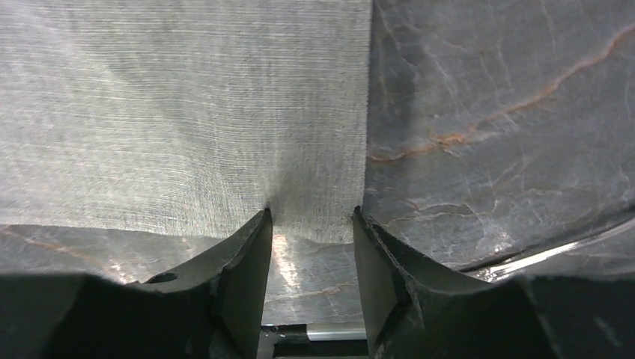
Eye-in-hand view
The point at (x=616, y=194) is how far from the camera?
Roughly 0.137 m.
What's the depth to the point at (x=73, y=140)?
Roughly 0.145 m.
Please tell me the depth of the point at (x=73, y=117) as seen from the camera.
Roughly 0.139 m.
